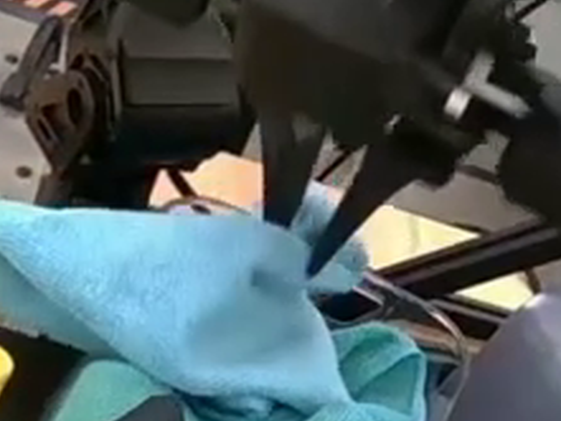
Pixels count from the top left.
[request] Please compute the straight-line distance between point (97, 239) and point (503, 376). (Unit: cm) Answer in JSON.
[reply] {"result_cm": 25.8}
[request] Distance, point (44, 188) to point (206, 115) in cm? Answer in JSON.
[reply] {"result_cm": 10.6}
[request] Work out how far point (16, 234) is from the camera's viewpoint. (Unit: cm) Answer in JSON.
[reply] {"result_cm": 26.4}
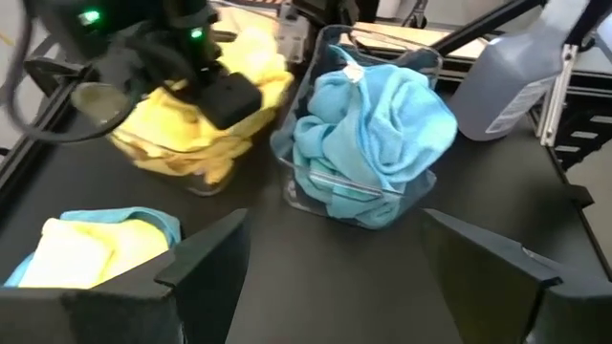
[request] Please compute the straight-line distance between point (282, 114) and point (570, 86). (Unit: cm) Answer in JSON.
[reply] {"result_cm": 52.6}
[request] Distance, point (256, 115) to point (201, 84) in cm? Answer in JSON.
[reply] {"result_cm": 7.3}
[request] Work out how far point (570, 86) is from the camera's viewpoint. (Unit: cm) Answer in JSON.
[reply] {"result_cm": 55.7}
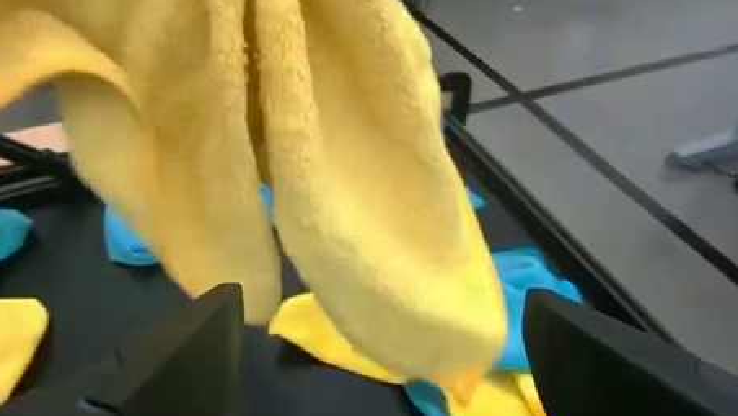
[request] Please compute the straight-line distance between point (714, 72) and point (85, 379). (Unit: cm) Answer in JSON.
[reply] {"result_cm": 323.6}
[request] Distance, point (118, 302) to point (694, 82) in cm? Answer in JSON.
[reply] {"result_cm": 287.2}
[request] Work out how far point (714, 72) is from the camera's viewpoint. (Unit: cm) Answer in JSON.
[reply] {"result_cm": 270.6}
